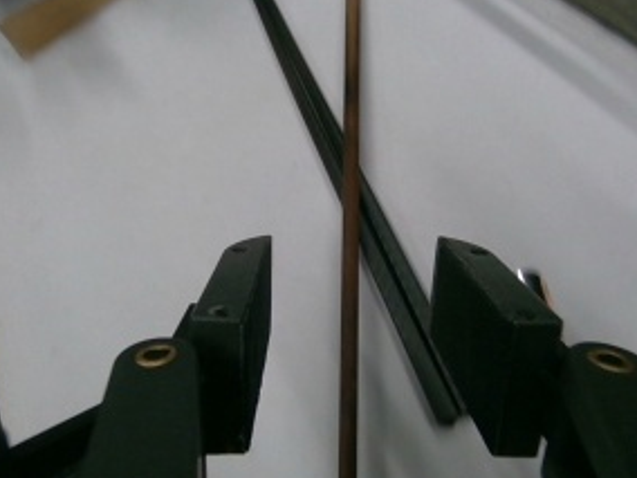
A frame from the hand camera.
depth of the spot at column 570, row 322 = 5.7 inches.
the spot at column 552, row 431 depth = 2.7 inches.
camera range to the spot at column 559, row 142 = 6.8 inches.
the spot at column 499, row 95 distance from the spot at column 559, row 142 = 1.2 inches.
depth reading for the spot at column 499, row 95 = 7.4 inches.
